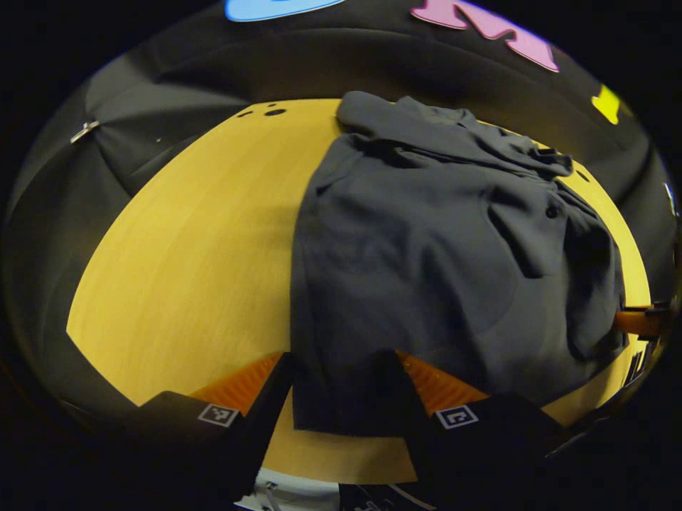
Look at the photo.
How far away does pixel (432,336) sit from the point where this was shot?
13.9 cm.

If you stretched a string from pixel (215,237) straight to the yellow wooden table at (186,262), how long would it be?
4.1 cm.

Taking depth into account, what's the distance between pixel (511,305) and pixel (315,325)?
15.4 cm.

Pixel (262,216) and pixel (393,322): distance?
16.3 cm.

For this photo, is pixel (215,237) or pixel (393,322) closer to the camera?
Pixel (393,322).

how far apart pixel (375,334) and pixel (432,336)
4.0 cm.

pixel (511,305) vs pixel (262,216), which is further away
Pixel (262,216).

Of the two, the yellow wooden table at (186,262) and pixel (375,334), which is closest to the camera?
Pixel (375,334).

